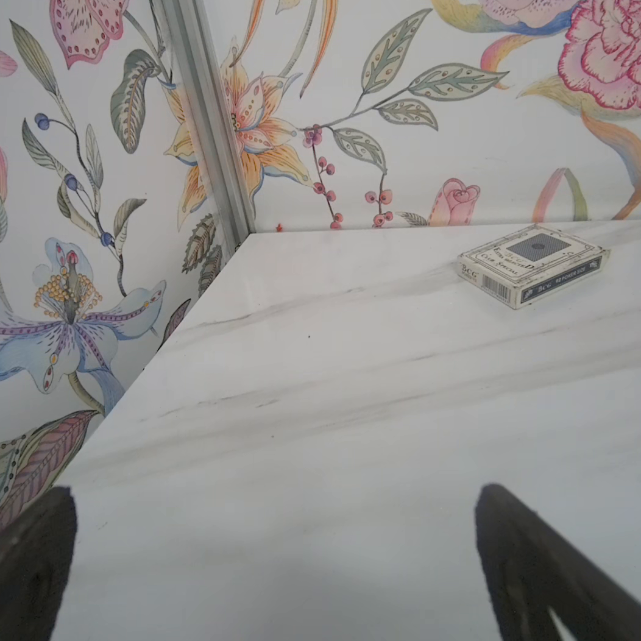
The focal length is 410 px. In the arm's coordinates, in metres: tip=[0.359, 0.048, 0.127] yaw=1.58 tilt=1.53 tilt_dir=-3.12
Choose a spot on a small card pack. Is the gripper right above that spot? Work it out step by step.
Small card pack: at (534, 264)
Spot straight below the gripper: below the picture
Offset right in the picture ≈ 0.191 m
Offset up in the picture ≈ 0.233 m
Picture right, in the arm's axes = (cos(yaw), sin(yaw)) = (cos(1.58), sin(1.58)) = (-0.009, 1.000)
Picture up, in the arm's axes = (-sin(yaw), cos(yaw)) = (-1.000, -0.009)
Move = offset right × picture right + offset up × picture up = 0.191 × (-0.009, 1.000) + 0.233 × (-1.000, -0.009) = (-0.235, 0.189) m
Target = tip + move = (0.359, 0.048) + (-0.235, 0.189) = (0.124, 0.237) m
Length of the move = √((-0.235)² + 0.189²) = 0.302 m
Lined up (within 0.02 m)? 0.302 ≥ 0.02, so no
